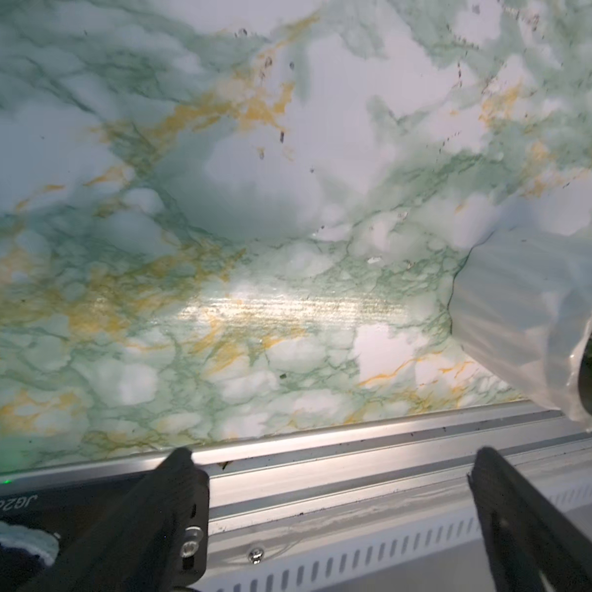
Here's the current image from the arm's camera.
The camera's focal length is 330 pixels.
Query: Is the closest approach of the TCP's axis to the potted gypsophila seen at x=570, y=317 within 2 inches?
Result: no
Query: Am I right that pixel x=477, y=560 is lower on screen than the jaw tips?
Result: Yes.
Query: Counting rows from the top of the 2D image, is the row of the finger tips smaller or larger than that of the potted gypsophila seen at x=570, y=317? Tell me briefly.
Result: The row number is larger for the finger tips.
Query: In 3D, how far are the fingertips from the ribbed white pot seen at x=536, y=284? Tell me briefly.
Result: The ribbed white pot seen at x=536, y=284 sits 5.5 inches from the gripper's fingertips.
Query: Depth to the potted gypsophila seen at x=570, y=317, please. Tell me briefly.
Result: The potted gypsophila seen at x=570, y=317 sits 6.0 inches from the camera.
